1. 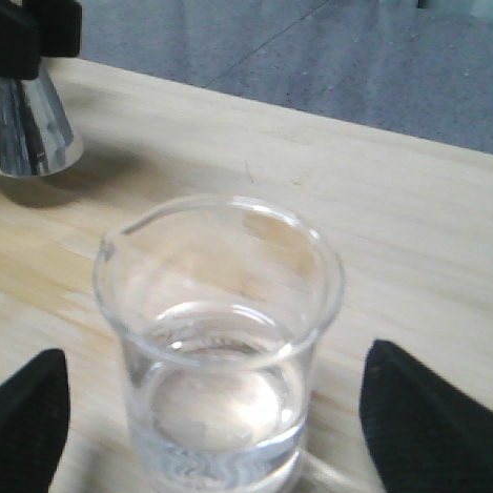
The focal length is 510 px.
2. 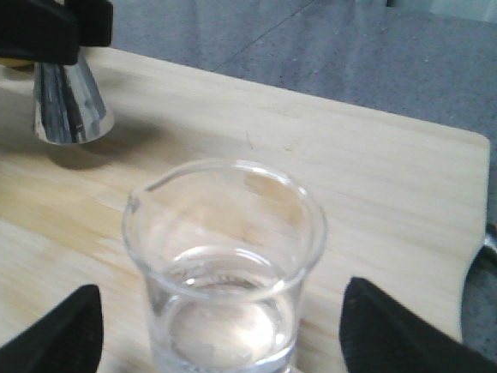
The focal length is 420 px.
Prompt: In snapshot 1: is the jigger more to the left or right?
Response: left

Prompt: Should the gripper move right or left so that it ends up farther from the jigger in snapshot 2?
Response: right

